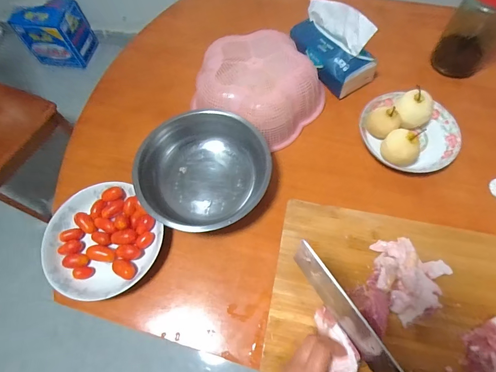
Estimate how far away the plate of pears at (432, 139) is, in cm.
54.9
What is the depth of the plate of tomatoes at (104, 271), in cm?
49.9
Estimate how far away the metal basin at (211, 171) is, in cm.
52.2
